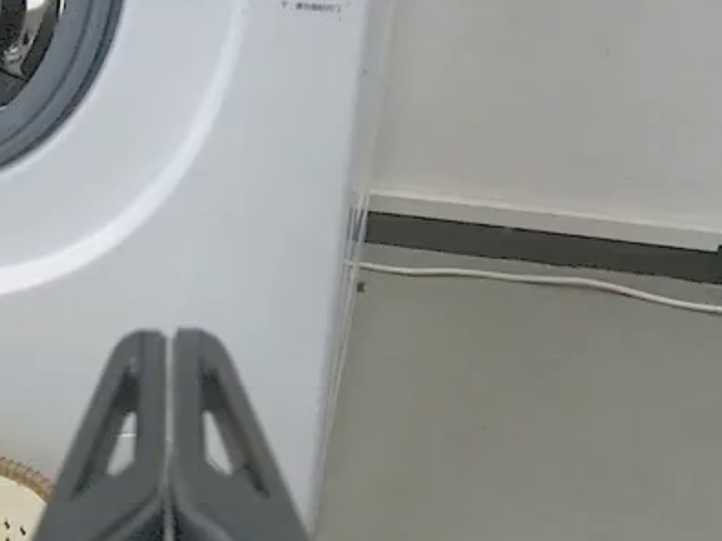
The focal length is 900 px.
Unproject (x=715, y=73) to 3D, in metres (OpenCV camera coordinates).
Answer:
(0.346, -0.199, 1.016)

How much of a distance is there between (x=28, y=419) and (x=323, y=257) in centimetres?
26.6

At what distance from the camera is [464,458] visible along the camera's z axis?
0.86m

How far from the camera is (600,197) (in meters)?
1.10

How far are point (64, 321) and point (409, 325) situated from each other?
1.701 ft

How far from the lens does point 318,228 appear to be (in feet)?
1.68

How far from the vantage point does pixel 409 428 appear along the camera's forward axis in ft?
2.89

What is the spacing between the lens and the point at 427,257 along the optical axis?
1.14 m

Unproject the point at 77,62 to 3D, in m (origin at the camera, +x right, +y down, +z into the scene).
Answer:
(-0.159, -0.119, 0.492)

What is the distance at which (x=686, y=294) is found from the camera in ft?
3.65

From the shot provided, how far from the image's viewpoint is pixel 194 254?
528 millimetres

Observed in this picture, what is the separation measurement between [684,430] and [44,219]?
25.49 inches

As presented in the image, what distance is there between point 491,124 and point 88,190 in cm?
61.9

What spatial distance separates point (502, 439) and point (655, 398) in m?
0.17

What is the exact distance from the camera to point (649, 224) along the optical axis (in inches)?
43.47

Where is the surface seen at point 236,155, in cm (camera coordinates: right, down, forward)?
(-6.9, -6.4, 49.2)

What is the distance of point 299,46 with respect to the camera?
18.02 inches
